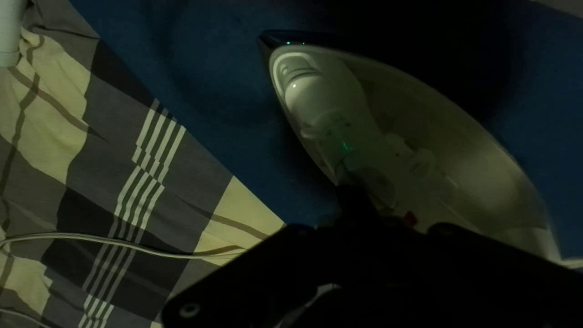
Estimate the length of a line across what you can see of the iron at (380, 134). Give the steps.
True span: about 23.1 cm
Opposite edges: (268, 64), (557, 244)
Span in pixels = sqrt((557 - 268)^2 + (244 - 64)^2) = 340 px
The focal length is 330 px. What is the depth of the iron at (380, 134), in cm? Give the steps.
Distance = focal length * true span / span in pixels = 330 * 23.1 / 340 = 22.4 cm
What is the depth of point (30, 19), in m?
0.32
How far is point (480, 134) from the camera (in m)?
0.23
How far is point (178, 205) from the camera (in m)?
0.36
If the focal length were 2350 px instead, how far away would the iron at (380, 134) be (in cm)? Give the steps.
Distance = focal length * true span / span in pixels = 2350 * 23.1 / 340 = 159.7 cm
